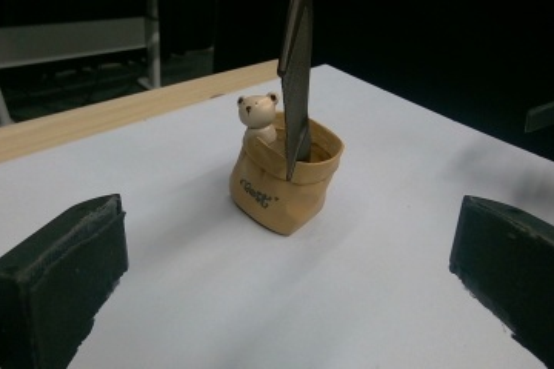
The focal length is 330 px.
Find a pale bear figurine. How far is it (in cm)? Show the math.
Position in the image: (257, 106)
Endpoints: (258, 96), (258, 136)
Apparent size = 136 - 96 = 40 px
Actual size: about 2.9 cm
Depth = focal length * actual size / apparent size = 330 * 2.9 / 40 = 23.9 cm
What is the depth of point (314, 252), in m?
0.27
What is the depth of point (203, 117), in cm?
41.3
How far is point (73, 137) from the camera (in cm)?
37.3
